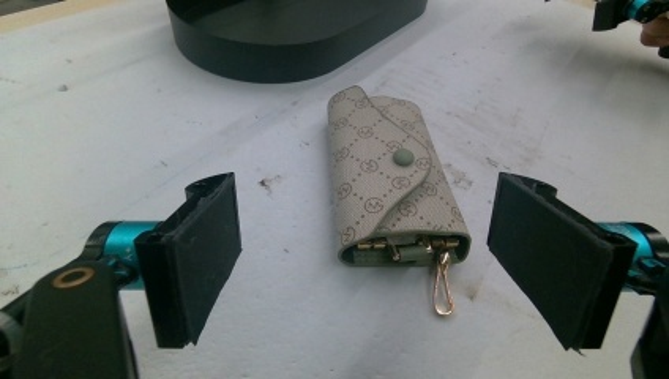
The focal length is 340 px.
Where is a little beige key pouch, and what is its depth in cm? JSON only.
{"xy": [398, 217], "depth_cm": 15.3}
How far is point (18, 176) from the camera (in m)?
0.17
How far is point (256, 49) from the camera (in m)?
0.23
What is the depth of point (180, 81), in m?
0.24
